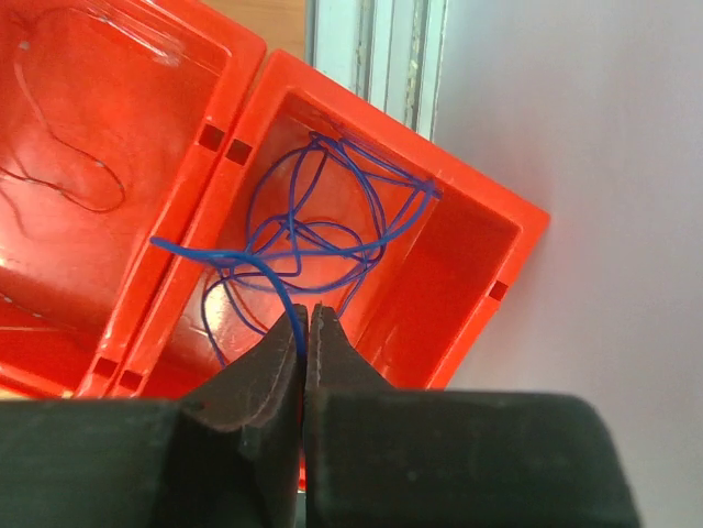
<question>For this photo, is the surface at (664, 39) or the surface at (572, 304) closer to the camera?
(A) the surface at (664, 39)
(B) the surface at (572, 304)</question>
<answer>A</answer>
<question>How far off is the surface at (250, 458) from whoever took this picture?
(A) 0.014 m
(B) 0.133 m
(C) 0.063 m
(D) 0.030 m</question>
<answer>C</answer>
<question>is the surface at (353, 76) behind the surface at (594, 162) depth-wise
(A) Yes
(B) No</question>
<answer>A</answer>
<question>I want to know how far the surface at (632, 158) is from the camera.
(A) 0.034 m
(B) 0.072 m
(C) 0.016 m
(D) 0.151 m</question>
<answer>D</answer>
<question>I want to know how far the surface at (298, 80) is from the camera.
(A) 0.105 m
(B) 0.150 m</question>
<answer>B</answer>
